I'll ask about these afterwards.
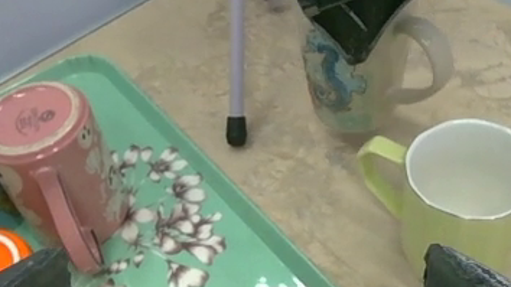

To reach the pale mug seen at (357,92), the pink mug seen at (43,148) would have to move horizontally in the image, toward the right.
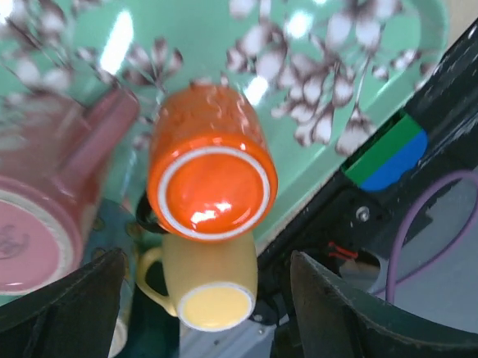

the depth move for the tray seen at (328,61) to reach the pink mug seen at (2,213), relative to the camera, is closer
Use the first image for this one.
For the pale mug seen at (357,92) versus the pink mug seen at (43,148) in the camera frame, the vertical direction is up.
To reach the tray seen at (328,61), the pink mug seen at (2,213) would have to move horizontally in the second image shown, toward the right.
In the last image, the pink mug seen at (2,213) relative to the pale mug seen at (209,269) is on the left.
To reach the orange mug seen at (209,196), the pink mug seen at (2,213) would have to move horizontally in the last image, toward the right.
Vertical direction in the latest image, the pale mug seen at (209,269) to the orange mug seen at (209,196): up.
